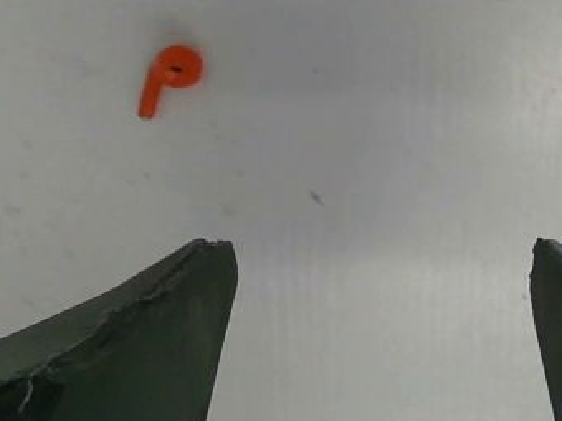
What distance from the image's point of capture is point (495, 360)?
0.832ft

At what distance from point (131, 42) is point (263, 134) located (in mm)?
59

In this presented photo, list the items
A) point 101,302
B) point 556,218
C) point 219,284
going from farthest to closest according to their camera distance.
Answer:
point 556,218
point 219,284
point 101,302

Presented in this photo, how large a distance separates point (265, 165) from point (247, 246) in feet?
0.111

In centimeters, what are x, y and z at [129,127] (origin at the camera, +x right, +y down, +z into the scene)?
(-5.6, -3.2, 25.5)

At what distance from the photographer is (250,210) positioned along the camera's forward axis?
25.5 centimetres

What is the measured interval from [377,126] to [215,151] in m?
0.062

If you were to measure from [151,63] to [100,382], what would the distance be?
17.5 cm

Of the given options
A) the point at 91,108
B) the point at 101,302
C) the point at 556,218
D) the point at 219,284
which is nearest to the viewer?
the point at 101,302

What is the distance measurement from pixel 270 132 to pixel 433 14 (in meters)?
0.074

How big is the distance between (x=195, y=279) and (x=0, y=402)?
60 millimetres

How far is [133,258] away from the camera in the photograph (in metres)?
0.271

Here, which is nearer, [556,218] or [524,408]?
[556,218]

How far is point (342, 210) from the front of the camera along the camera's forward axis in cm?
24.7

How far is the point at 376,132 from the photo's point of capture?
236 mm

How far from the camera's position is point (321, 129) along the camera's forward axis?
24.0 cm

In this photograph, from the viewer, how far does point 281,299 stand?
0.865 feet

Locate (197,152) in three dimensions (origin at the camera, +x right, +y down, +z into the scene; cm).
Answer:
(-3.1, -2.2, 25.2)

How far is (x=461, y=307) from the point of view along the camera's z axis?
9.82 inches

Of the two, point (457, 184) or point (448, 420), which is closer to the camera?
point (457, 184)

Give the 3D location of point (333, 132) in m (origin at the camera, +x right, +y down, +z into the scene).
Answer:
(0.019, -0.029, 0.239)

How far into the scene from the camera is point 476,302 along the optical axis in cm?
24.8

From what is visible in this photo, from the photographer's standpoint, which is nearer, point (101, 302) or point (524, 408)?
point (101, 302)
